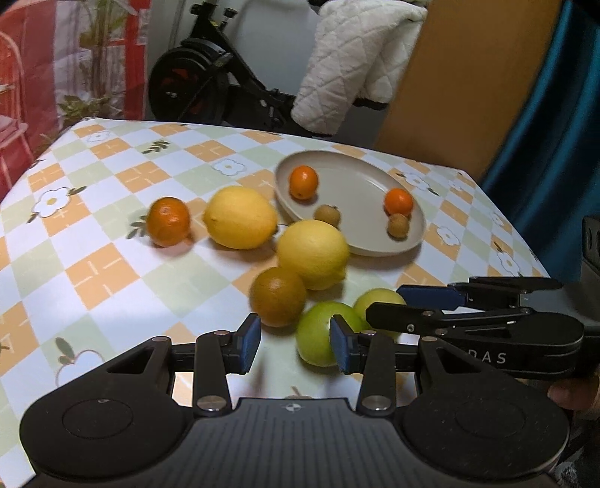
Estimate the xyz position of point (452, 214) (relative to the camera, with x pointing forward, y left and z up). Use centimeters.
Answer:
(41.2, -26.5, 6.6)

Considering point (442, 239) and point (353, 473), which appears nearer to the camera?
point (353, 473)

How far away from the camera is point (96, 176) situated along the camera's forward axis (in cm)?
28.2

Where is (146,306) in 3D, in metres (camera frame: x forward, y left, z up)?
(0.197, 0.116, -0.041)

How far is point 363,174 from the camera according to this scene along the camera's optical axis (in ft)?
1.29

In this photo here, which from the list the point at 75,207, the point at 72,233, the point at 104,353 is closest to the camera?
the point at 104,353

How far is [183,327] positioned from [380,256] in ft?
0.64

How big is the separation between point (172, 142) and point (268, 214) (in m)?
0.25

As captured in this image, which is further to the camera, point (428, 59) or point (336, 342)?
point (428, 59)

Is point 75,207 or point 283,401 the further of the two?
point 75,207

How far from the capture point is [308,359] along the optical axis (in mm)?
178

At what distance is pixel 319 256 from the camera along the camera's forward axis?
21.2cm

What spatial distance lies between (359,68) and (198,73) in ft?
2.29

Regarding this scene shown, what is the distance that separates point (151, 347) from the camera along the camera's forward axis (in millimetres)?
88

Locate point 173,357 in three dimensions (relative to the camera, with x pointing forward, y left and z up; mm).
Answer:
(93, 45, -38)

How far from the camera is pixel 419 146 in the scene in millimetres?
645

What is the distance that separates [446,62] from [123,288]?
2.447 ft

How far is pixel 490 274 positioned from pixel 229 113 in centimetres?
117.0

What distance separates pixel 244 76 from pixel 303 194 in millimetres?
924

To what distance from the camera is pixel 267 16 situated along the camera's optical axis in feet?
3.14

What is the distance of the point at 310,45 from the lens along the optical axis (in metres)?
1.01

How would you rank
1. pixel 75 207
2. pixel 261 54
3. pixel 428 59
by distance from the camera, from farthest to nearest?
pixel 261 54 → pixel 428 59 → pixel 75 207

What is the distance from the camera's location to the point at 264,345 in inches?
7.90
